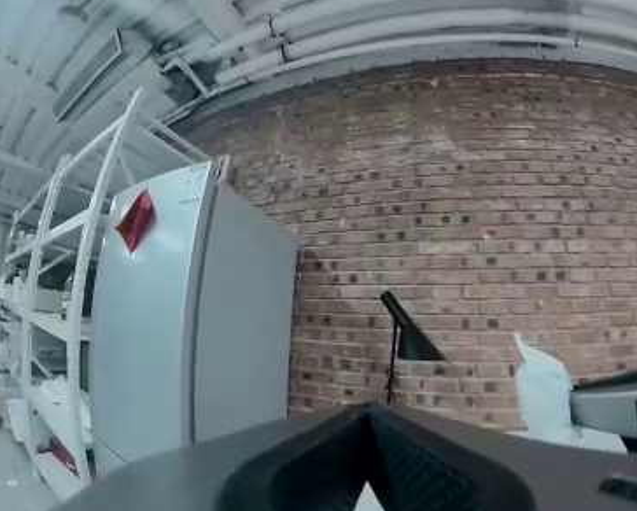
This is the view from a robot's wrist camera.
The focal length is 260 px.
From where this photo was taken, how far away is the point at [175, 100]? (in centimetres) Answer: 166.8cm
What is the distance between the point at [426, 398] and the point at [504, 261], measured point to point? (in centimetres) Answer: 60.4cm
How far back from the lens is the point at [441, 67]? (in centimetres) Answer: 117.5cm
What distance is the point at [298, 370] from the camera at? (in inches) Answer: 41.9in
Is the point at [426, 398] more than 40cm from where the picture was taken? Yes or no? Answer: yes
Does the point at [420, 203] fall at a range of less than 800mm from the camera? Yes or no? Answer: no
